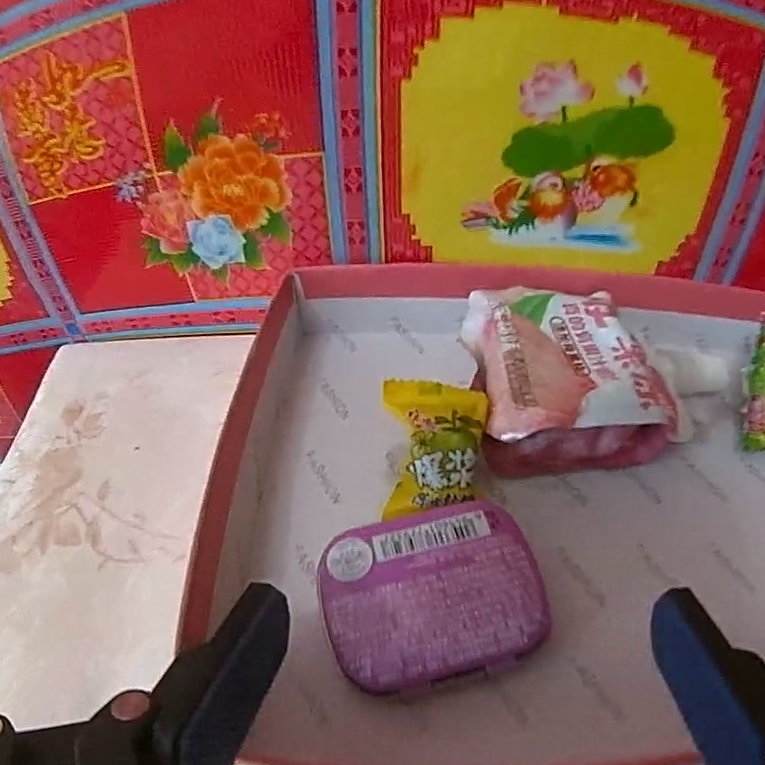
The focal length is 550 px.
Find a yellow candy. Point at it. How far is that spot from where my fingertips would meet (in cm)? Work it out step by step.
Where the fingertips would meet: at (464, 586), depth ~ 13.1 cm
Yellow candy: at (436, 461), depth ~ 16.0 cm
Forward = object depth - fingertip depth = 16.0 - 13.1 = 2.9 cm
Right of the fingertips ~ -0.8 cm
Down from the fingertips ~ -2.9 cm
Distance = sqrt(forward**2 + right**2 + down**2) = sqrt(2.9**2 + (-0.8)**2 + (-2.9)**2) = 4.2 cm
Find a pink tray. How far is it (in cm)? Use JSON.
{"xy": [219, 497], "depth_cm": 14.3}
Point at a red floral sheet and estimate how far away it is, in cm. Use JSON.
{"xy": [563, 144], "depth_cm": 16.9}
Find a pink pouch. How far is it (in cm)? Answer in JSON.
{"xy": [563, 370], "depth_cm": 17.8}
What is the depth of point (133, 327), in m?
0.220
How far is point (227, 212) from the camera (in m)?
0.181
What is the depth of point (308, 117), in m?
0.156
